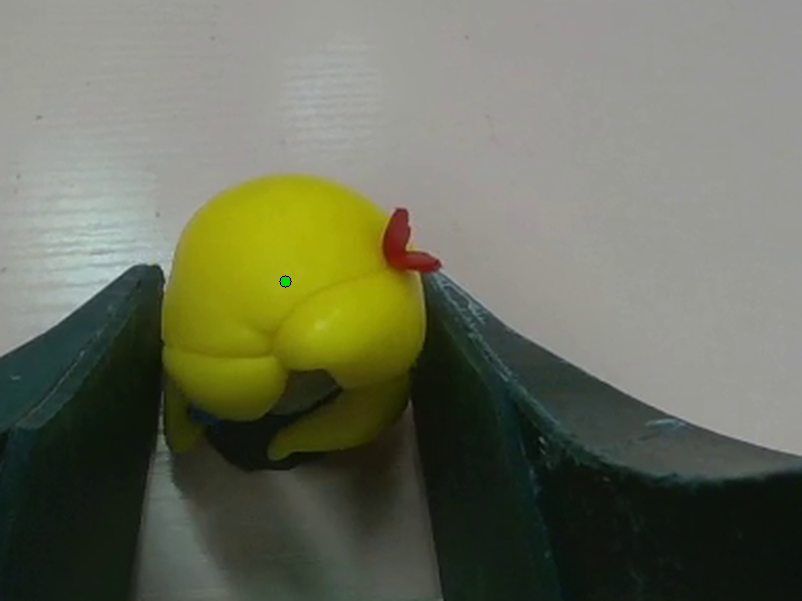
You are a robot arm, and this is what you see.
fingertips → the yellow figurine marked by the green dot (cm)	5.1
